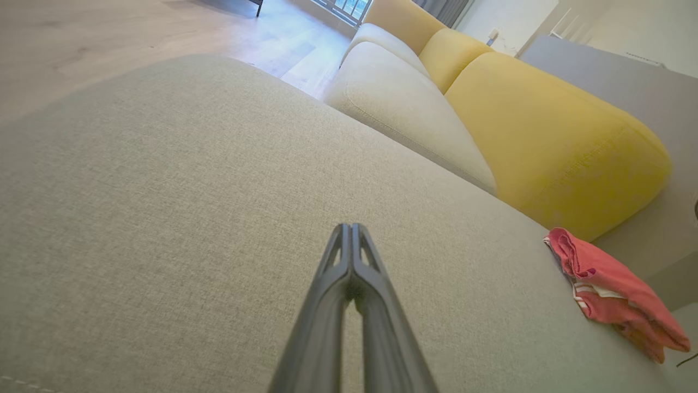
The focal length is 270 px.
Q: Given the spot at pixel <495, 171> and the spot at pixel <167, 243>, return the one farther from the camera.
Options: the spot at pixel <167, 243> | the spot at pixel <495, 171>
A: the spot at pixel <495, 171>
Q: Given the spot at pixel <563, 71> and the spot at pixel <242, 246>, return the one farther from the camera.
Options: the spot at pixel <563, 71> | the spot at pixel <242, 246>
A: the spot at pixel <563, 71>
Q: Given the spot at pixel <194, 327> and the spot at pixel <347, 135>, return the one farther from the camera.
Options: the spot at pixel <347, 135> | the spot at pixel <194, 327>
A: the spot at pixel <347, 135>
Q: How far apart are the spot at pixel <563, 71> and the spot at pixel <127, 104> in real space, point to point?
Options: 1503 centimeters | 351 centimeters | 726 centimeters | 170 centimeters
A: 170 centimeters
Q: Estimate depth: the spot at pixel <127, 104>.
Options: 16 centimeters | 24 centimeters
A: 24 centimeters
